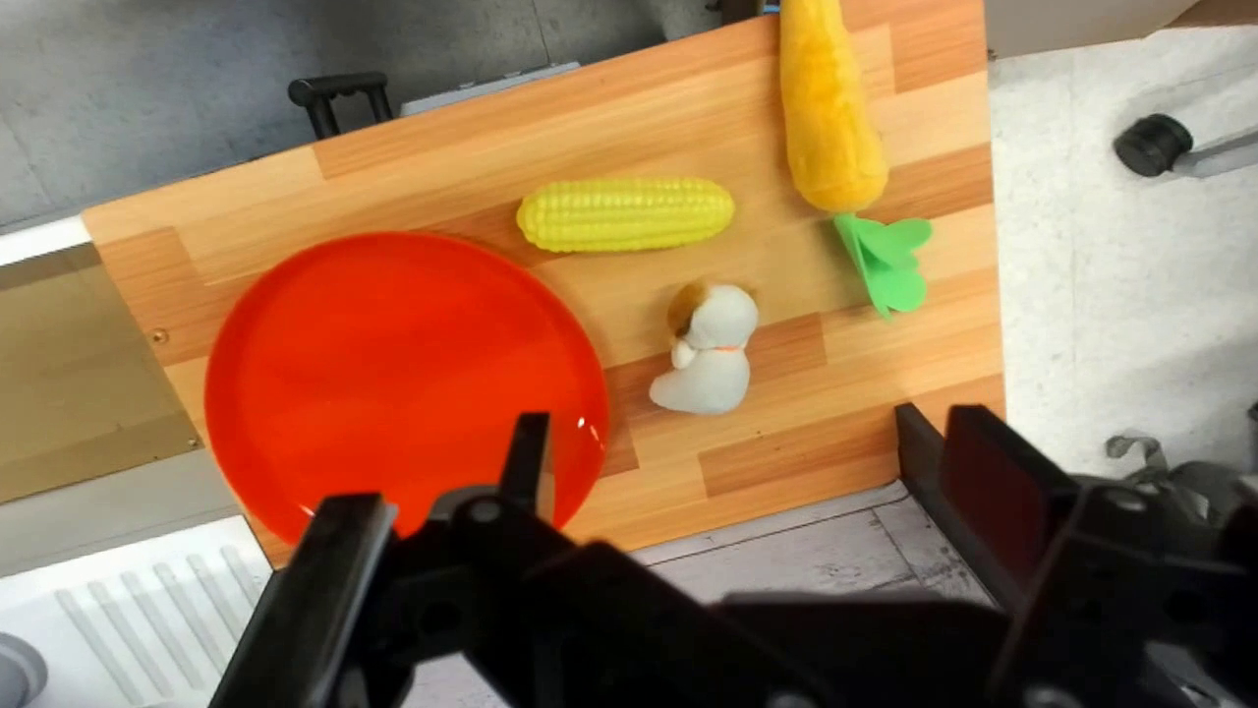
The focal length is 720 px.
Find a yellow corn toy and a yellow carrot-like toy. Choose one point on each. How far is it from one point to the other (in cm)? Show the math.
Yellow corn toy: pixel (626, 215), depth ≈ 30.1 cm
Yellow carrot-like toy: pixel (830, 109), depth ≈ 28.1 cm
Difference in the image plane ≈ 8.8 cm
Depth difference = 30.1 - 28.1 = 2.0 cm
Distance = sqrt(difference in the image plane^2 + depth difference^2) = sqrt(8.8^2 + 2.0^2) = 9.0 cm
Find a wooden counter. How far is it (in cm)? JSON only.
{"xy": [786, 446], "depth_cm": 37.9}
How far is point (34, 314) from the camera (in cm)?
39.9
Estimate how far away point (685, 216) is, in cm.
30.4
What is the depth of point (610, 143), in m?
0.315
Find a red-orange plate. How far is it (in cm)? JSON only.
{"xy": [403, 374], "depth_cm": 34.9}
